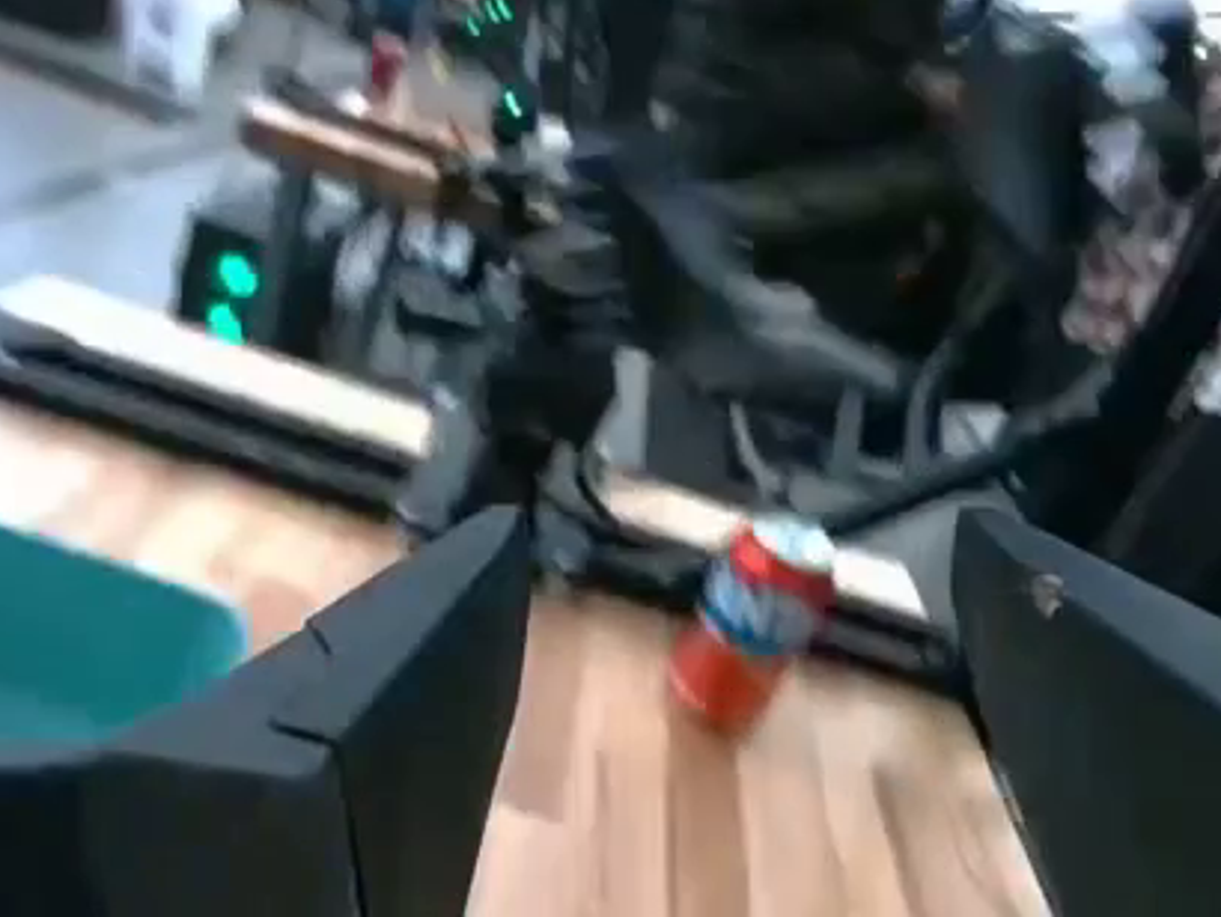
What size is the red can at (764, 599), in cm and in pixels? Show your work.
Physical size ≈ 13.1 cm
Edges: (691, 710), (815, 524)
Size in pixels = √((815 − 691)² + (710 − 524)²) = 224 px
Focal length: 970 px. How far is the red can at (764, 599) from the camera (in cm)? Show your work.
Distance from the camera = focal length × physical size / size in pixels = 970 × 13.1 / 224 = 56.7 cm
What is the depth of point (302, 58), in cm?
509.5
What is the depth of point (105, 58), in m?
4.809
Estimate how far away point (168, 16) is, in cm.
476.0
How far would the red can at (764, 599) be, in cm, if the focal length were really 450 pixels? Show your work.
Distance from the camera = focal length × physical size / size in pixels = 450 × 13.1 / 224 = 26.3 cm
